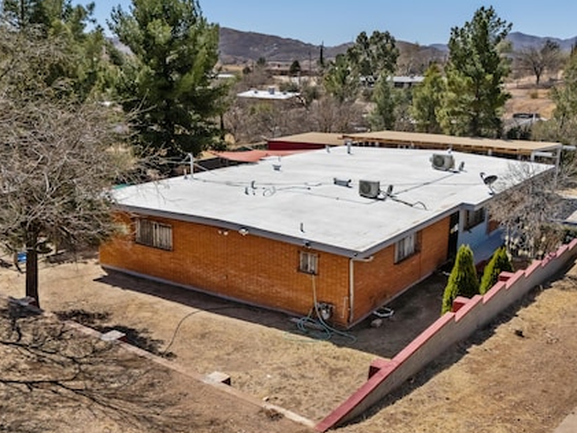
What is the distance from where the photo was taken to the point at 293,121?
44445 mm

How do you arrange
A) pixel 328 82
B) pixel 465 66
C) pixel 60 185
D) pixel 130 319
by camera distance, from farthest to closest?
pixel 328 82 > pixel 465 66 > pixel 130 319 > pixel 60 185

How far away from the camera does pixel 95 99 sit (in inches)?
892

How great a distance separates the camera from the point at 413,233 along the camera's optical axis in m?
13.9

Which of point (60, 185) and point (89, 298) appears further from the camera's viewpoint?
point (89, 298)

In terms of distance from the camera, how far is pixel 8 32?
595 inches

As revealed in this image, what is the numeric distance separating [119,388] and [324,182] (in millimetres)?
10809

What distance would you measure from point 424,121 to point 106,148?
30233mm

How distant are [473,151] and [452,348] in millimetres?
19070

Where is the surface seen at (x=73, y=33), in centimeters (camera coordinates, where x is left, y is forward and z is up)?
(935, 2567, 795)

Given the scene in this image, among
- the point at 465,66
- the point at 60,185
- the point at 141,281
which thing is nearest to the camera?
the point at 60,185

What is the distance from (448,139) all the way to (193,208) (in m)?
18.0

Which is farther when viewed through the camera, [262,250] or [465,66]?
[465,66]

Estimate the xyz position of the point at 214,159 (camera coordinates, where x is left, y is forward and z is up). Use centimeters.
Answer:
(381, 3049, 293)

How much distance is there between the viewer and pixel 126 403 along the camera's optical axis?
8.00 m

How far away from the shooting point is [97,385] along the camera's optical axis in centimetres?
856

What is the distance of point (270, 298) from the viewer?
13864mm

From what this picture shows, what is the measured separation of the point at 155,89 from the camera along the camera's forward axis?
976 inches

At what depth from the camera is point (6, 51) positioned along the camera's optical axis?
14612 millimetres

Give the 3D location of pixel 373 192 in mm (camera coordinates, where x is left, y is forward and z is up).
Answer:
(-2272, 15926, 643)

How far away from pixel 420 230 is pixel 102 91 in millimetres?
16730

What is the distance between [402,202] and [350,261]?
389 centimetres
